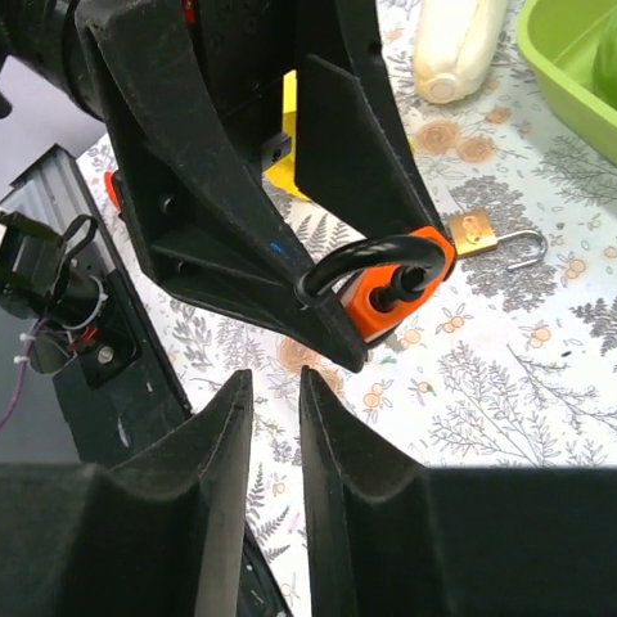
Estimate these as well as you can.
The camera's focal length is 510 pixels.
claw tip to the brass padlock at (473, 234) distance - 12.3 inches
